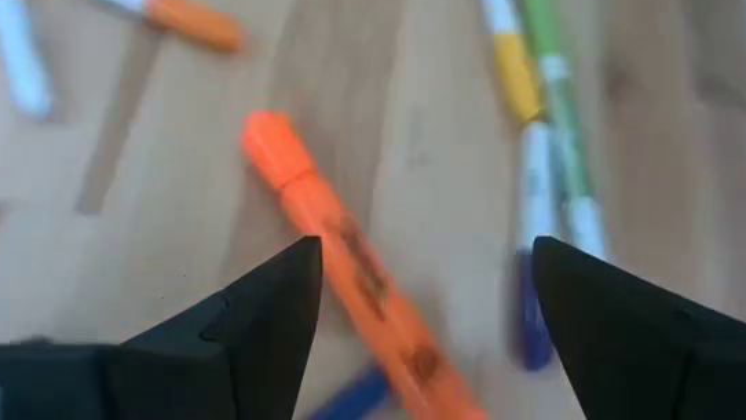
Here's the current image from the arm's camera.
To get my fingers lined up with the fat orange marker at 344,255, which way and how far do I move sideways? No need to be exact.
23 millimetres left
With 50 millimetres more along my pointing direction, would I still be short of the fat orange marker at 344,255? Reply YES or NO.
NO
Which direction, up or down in its own view, must the hand go to point right at the fat orange marker at 344,255?
down
